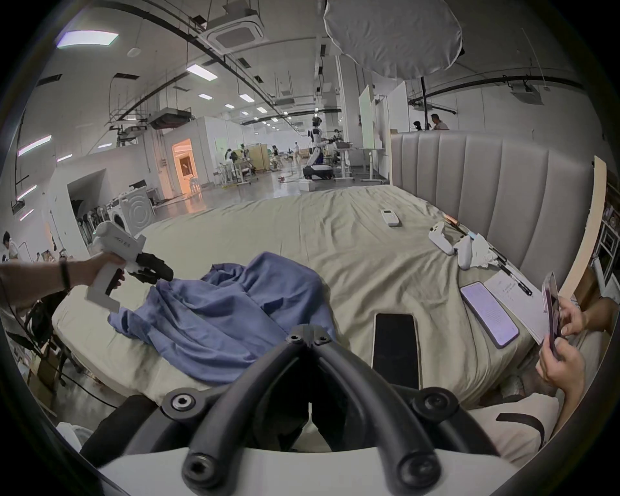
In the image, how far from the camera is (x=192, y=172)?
590.9 centimetres

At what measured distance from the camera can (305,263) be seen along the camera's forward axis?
1.510 ft

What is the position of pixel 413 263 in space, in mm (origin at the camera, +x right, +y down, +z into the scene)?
(253, 36, 403)

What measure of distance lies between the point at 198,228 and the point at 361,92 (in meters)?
6.135

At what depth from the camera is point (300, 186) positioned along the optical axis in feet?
11.245

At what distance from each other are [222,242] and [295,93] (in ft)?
25.407

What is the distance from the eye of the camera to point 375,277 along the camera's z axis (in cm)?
38.1

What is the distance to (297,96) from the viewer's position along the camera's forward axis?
219.22 inches

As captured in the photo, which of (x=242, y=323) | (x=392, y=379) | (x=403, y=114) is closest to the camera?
(x=392, y=379)

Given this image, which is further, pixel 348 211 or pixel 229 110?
pixel 229 110

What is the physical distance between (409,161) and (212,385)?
113.0 cm

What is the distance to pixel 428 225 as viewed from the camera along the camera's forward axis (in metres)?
0.559

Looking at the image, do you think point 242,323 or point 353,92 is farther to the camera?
point 353,92

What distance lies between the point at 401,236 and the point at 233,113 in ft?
26.291

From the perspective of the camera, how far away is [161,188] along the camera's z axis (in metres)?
5.437

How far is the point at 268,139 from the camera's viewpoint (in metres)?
6.212

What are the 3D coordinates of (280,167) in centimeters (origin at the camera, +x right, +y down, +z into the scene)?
(-112.5, -301.5, 639.3)

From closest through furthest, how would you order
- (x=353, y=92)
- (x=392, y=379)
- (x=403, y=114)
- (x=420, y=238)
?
1. (x=392, y=379)
2. (x=420, y=238)
3. (x=403, y=114)
4. (x=353, y=92)

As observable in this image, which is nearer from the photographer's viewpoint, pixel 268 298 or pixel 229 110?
pixel 268 298

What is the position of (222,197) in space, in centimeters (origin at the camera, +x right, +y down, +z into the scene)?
(-218.8, -128.2, 415.9)

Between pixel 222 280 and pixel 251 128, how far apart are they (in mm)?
7636

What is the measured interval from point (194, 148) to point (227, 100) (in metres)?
2.286

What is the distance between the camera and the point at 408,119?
6.301ft
